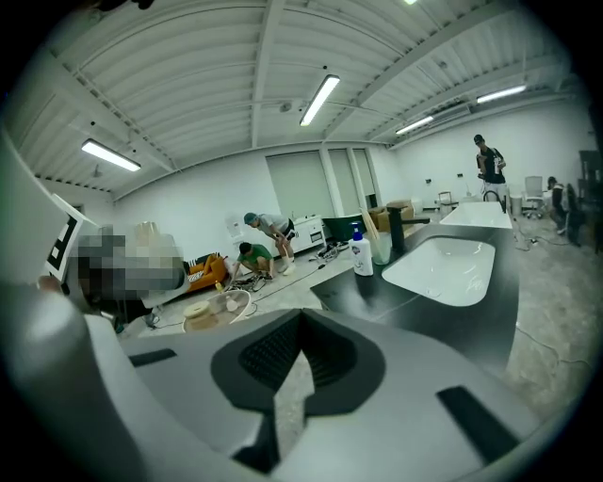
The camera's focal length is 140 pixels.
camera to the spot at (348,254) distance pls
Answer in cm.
247.7
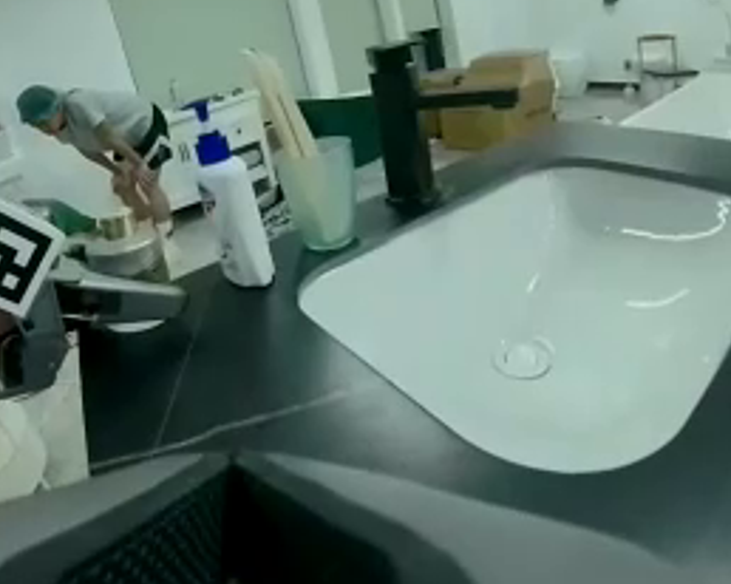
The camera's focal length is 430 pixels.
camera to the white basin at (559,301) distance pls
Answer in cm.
51.2
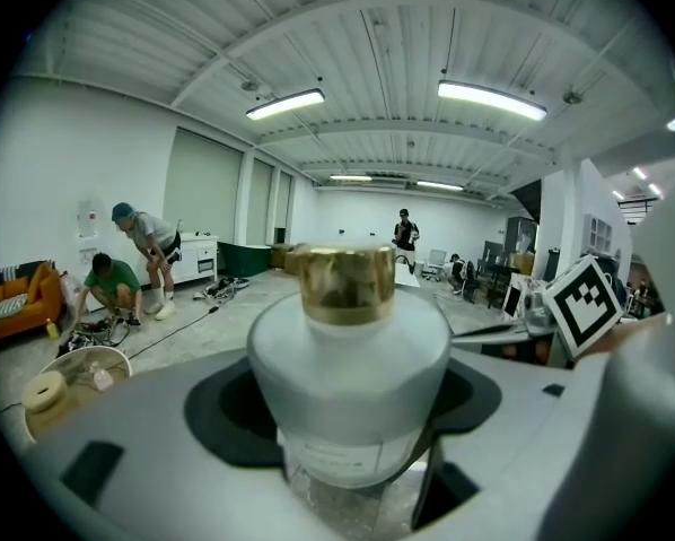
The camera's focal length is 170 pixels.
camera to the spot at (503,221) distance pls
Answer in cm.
366.4
